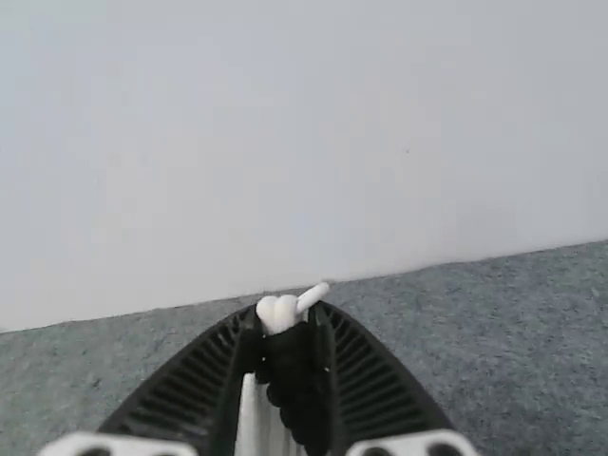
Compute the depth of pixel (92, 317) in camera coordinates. roughly 46.4cm
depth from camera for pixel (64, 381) roughly 39.2cm
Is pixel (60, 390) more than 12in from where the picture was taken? yep
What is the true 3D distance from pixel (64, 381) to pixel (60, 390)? roughly 1.0cm
